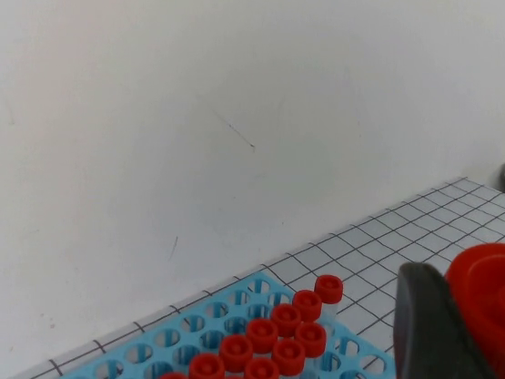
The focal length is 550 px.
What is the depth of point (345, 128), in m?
0.78
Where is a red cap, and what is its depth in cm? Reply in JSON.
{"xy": [287, 351], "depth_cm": 50.1}
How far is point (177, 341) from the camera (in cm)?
58.7
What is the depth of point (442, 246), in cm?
88.7
